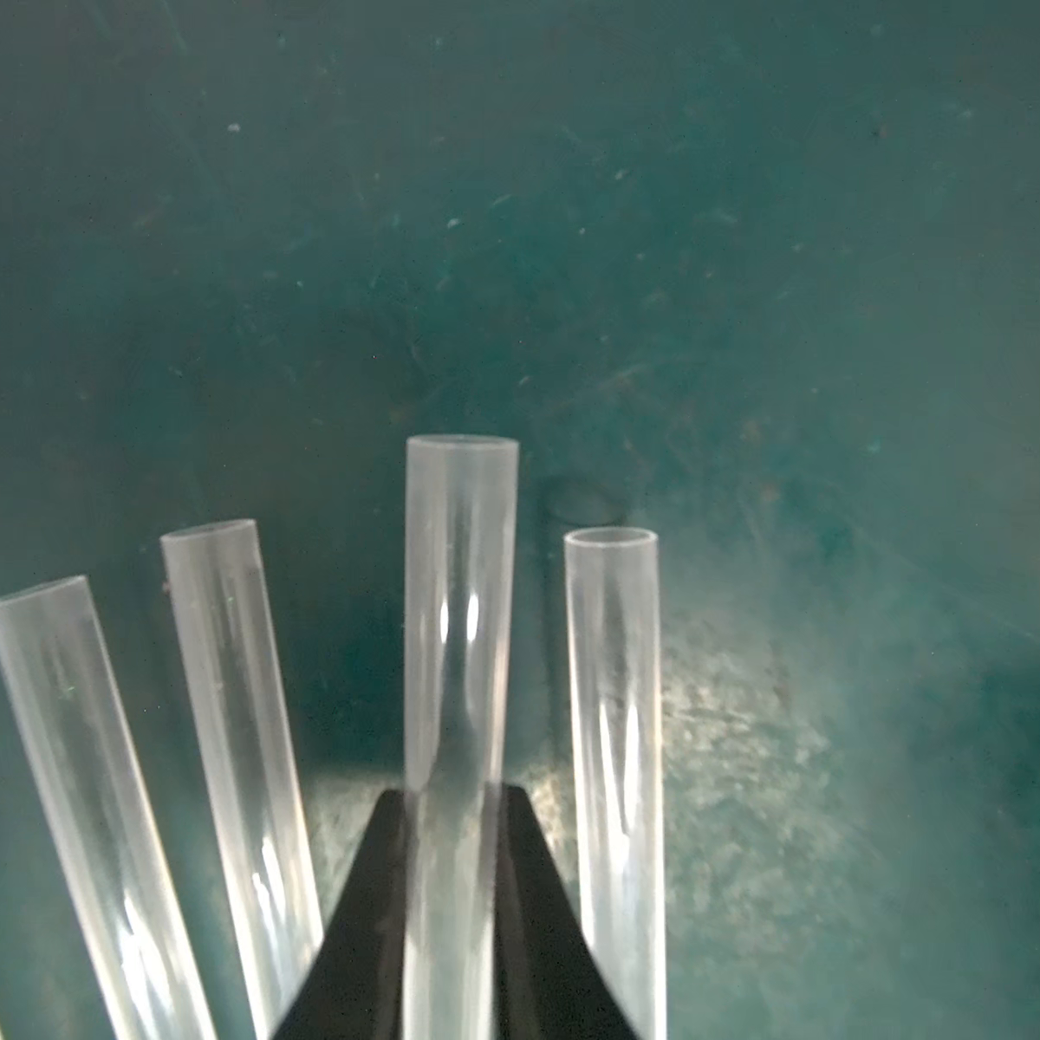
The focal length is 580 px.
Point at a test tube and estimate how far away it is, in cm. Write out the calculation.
Position in the image: (453, 727)
Edges: (405, 737), (503, 739)
Span in pixels = √((503 - 405)² + (739 - 737)²) = 98 px
Actual span ≈ 1.8 cm
Depth = focal length · actual span / span in pixels = 580 · 1.8 / 98 = 10.7 cm
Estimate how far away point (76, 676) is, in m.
0.11
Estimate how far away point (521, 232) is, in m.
0.10
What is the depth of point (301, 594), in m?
0.10
